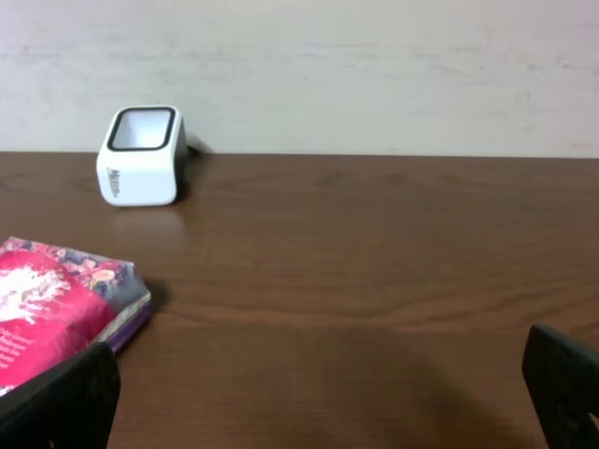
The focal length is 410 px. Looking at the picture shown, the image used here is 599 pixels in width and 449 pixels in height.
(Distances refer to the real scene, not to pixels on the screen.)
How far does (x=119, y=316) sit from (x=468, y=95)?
0.50 metres

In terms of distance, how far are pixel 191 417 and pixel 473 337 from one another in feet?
0.69

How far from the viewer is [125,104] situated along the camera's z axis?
58.1 centimetres

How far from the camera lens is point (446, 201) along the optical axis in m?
0.48

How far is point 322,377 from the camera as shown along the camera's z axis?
0.28 m

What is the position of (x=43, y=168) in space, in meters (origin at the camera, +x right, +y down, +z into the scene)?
(-0.361, -0.078, 0.576)

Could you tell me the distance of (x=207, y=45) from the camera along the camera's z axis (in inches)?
20.89

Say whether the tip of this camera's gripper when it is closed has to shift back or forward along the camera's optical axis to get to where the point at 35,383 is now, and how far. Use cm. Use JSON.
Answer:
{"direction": "back", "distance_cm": 2.1}

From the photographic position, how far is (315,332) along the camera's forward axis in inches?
12.44

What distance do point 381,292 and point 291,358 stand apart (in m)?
0.10

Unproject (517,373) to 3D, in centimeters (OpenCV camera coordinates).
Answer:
(15.4, 10.5, 28.0)

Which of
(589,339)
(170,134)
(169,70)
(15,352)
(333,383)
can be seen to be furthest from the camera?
(169,70)

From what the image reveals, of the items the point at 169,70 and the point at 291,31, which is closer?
the point at 291,31

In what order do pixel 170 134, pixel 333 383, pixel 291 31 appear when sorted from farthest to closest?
pixel 291 31 → pixel 170 134 → pixel 333 383

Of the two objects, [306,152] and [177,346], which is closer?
[177,346]

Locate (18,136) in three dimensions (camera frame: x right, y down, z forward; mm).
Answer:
(-427, -134, 620)

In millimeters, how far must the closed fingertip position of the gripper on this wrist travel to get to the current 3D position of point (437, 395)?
209

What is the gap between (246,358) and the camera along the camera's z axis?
297 mm

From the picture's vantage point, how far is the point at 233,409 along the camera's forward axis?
263 millimetres

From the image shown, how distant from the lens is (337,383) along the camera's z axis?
0.28 metres

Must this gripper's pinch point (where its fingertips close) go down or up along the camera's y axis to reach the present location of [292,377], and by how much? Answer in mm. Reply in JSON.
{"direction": "down", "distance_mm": 72}

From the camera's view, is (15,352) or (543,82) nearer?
(15,352)

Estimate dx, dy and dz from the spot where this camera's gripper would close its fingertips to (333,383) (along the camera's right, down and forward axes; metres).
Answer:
(0.022, 0.074, 0.182)

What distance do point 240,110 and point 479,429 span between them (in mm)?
479

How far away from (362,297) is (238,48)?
14.59 inches

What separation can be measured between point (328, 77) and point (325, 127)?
2.76 inches

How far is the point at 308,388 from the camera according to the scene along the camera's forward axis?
27.4 cm
